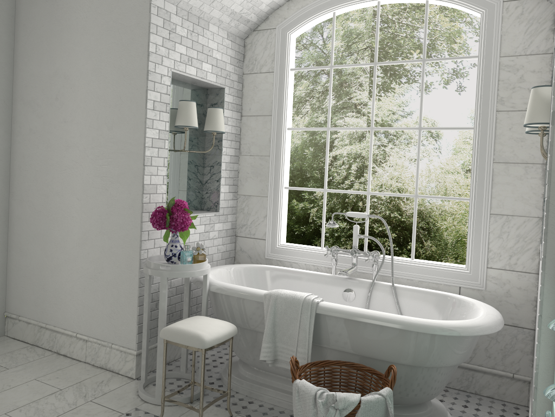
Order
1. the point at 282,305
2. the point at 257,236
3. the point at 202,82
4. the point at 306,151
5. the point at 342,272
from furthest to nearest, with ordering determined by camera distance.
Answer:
the point at 306,151, the point at 257,236, the point at 202,82, the point at 342,272, the point at 282,305

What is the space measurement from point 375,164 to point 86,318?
6476 millimetres

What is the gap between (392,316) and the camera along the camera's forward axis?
2.69 metres

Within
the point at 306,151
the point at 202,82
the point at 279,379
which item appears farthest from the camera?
the point at 306,151

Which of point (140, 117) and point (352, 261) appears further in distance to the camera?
point (352, 261)

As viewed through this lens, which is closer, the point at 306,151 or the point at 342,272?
the point at 342,272

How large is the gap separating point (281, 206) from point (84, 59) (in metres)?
1.99

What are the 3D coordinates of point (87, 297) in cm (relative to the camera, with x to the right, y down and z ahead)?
(-146, 84, 369)

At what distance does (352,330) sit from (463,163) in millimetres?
6277

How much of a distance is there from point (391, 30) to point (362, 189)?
3001 millimetres

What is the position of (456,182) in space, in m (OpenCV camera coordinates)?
(3.12, -0.11, 8.38)

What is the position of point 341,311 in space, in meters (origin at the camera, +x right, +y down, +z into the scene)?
(0.37, 0.72, 2.80)

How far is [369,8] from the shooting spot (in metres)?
9.11

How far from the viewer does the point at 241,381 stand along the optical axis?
3.33 metres

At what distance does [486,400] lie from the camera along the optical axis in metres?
3.38

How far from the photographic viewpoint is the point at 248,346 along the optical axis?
3291mm

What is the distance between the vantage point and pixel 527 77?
332cm

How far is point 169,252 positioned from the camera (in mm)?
3259

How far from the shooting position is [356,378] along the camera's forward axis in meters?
2.69

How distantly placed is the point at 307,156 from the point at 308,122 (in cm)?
68

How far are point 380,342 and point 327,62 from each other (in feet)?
24.8

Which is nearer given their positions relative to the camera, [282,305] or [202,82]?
[282,305]

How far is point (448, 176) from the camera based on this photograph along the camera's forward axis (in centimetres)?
843
